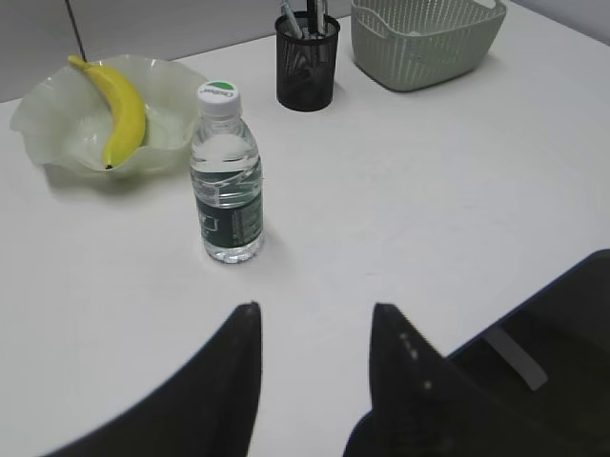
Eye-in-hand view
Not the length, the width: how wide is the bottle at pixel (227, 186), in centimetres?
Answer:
5.7 cm
